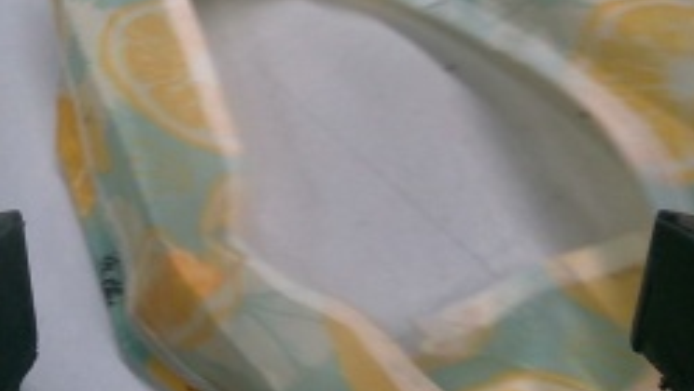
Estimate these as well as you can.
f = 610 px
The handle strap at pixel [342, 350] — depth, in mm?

I'd say 118 millimeters.

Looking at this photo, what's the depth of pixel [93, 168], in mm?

Close to 143 millimeters.

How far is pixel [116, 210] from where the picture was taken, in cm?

It's 13.4 centimeters away.

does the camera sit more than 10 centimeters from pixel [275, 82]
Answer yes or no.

yes

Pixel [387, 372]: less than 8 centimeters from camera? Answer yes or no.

no

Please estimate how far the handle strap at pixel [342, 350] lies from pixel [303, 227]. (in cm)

Somewhere around 5.6 centimeters.

